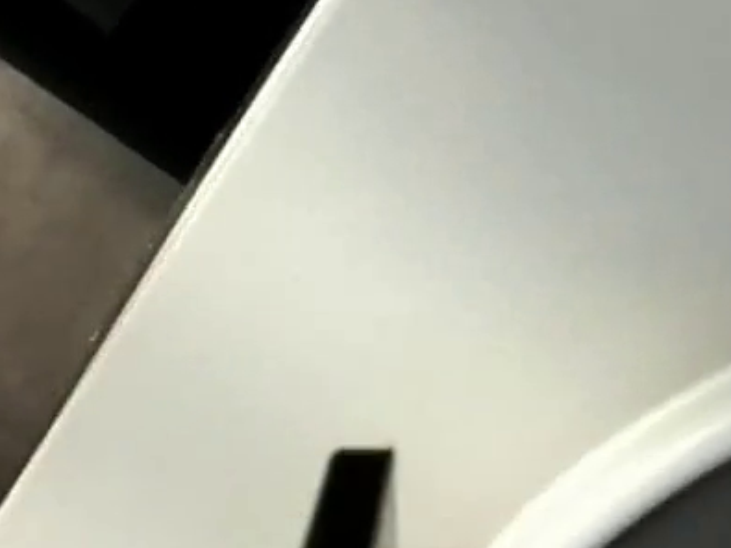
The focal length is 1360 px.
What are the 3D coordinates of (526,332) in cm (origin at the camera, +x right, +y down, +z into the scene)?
(4.2, 1.5, 34.9)

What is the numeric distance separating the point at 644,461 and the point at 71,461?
15.5 centimetres

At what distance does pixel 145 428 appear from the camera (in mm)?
370

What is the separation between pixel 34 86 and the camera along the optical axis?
4.110 feet

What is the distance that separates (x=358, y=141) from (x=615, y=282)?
0.075 m

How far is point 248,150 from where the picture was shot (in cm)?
35.6

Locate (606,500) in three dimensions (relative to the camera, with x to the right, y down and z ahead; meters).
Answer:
(0.060, 0.056, 0.331)

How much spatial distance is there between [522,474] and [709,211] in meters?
0.084

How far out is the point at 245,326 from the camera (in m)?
0.362

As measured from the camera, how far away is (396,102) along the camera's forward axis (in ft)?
1.139

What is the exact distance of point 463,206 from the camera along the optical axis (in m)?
0.348

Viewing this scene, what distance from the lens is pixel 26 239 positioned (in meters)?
1.272

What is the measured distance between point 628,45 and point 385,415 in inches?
4.48

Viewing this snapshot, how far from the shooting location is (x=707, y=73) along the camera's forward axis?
334 millimetres

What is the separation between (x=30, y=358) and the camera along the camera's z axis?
1.287m

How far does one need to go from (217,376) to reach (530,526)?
0.301ft

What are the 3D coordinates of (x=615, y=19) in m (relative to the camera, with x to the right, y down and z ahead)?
(0.062, -0.063, 0.335)
